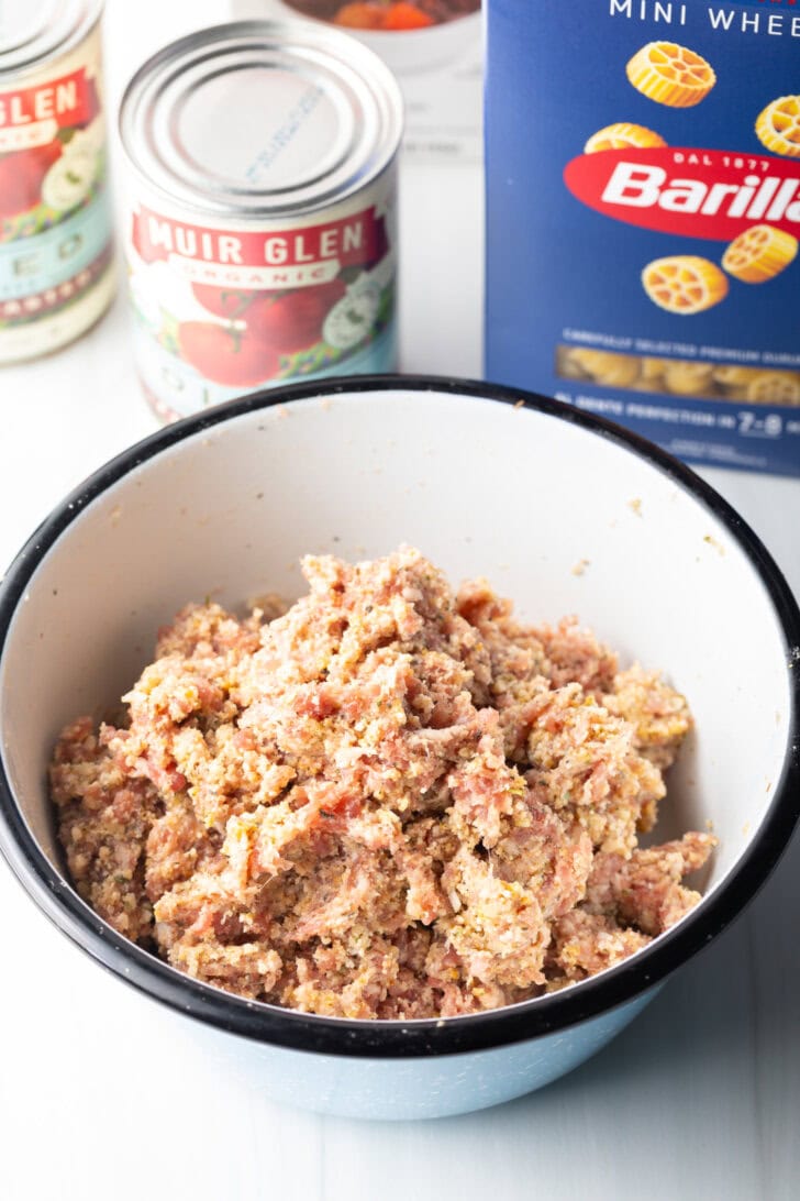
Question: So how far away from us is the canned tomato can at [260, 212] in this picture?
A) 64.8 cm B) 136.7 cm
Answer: A

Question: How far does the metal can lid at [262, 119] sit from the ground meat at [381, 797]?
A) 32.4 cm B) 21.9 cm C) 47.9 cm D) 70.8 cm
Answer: B

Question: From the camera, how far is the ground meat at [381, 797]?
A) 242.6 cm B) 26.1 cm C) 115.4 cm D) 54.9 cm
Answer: D

